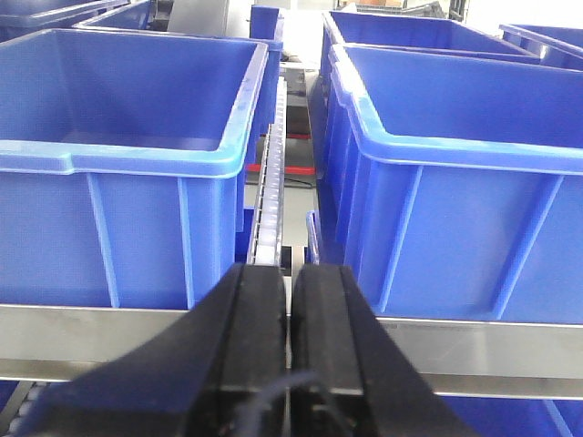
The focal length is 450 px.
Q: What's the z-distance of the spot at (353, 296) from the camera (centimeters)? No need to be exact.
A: 10 cm.
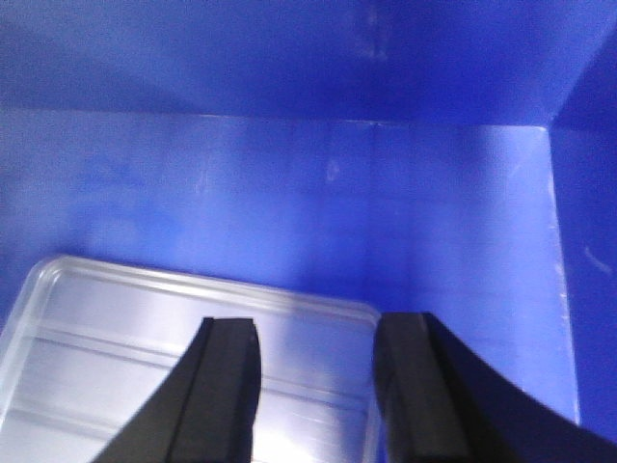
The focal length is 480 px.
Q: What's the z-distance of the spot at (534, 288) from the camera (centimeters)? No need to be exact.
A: 28 cm.
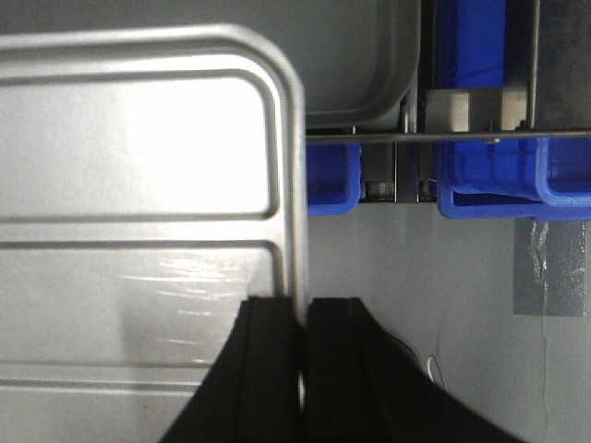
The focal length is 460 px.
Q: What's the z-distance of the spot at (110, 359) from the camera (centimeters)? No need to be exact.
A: 14 cm.
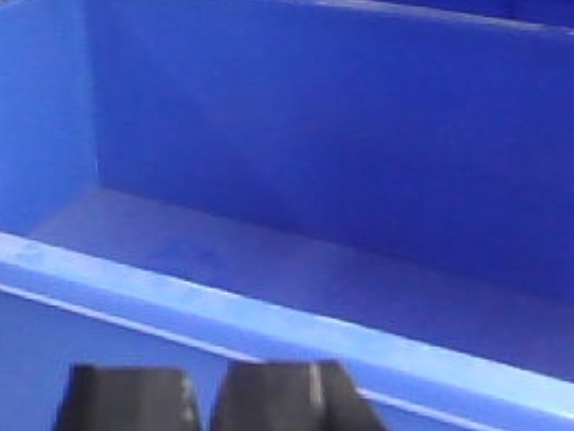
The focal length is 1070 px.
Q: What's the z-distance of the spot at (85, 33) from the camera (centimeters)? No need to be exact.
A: 75 cm.
